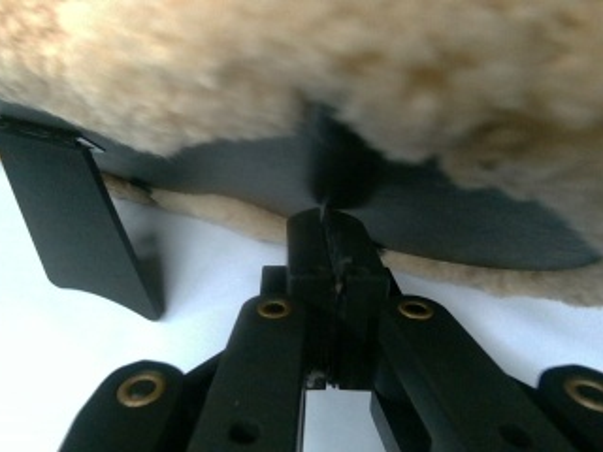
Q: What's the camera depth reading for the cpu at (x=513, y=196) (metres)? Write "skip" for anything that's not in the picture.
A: skip
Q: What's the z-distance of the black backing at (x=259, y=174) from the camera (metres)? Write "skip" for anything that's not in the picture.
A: roughly 0.09m
